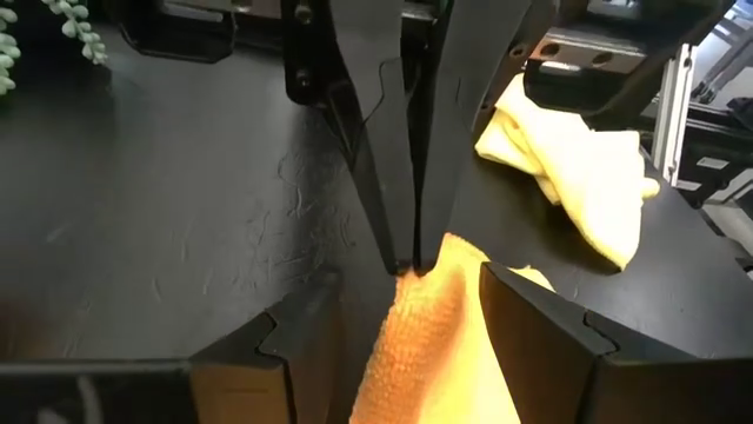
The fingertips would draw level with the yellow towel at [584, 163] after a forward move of 8.0 in.
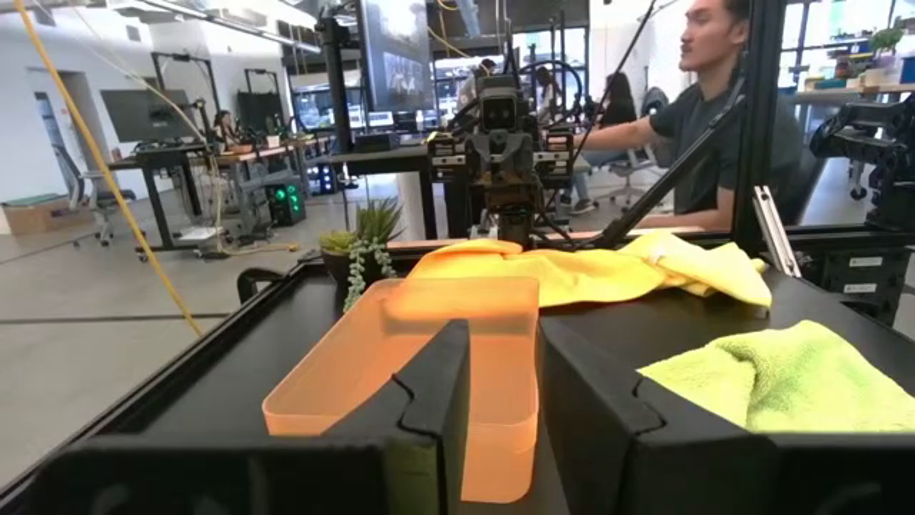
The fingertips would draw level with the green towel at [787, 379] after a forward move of 8.4 in.
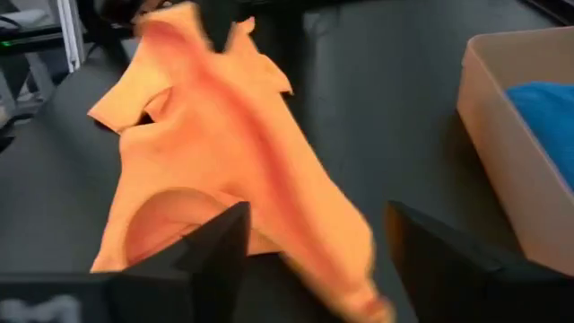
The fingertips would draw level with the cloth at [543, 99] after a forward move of 5.5 in.
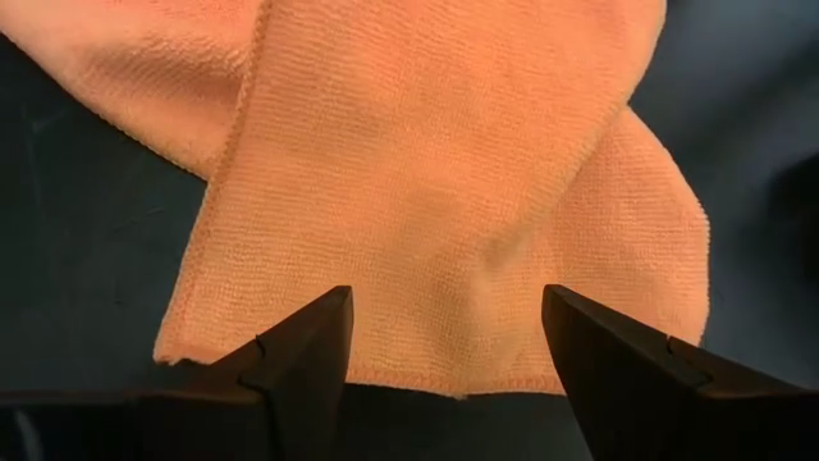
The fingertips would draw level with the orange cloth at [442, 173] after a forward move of 1.5 in.
